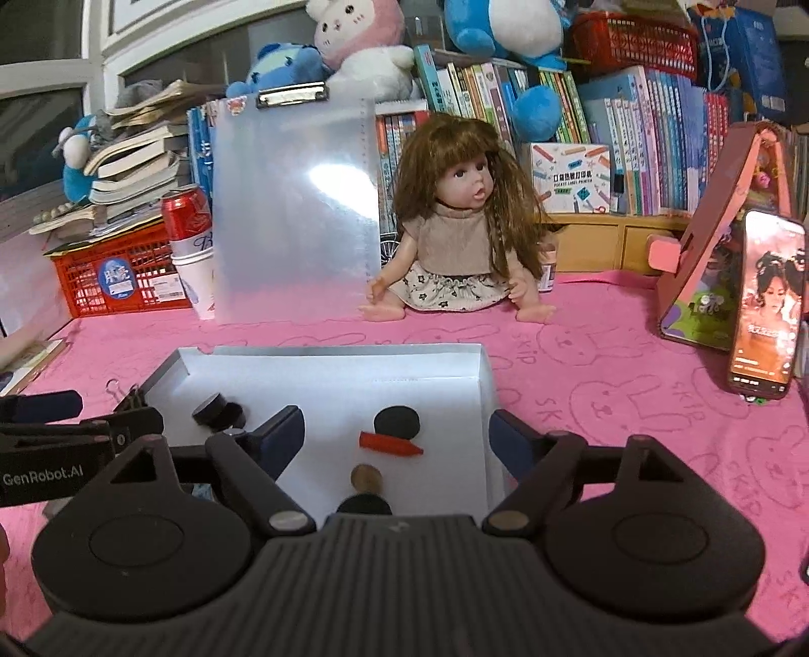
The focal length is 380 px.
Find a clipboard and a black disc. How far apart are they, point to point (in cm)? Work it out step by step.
Clipboard: at (296, 156), depth ≈ 45.4 cm
Black disc: at (394, 420), depth ≈ 27.3 cm
Offset across the image ≈ 32.1 cm
Depth offset = 45.4 − 27.3 = 18.1 cm
Straight-line distance = √(offset across the image² + depth offset²) = √(32.1² + 18.1²) = 36.9 cm
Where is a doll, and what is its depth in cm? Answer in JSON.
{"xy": [467, 208], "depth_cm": 40.3}
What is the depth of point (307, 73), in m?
0.46
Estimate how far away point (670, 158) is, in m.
0.43
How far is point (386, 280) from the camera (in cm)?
44.9
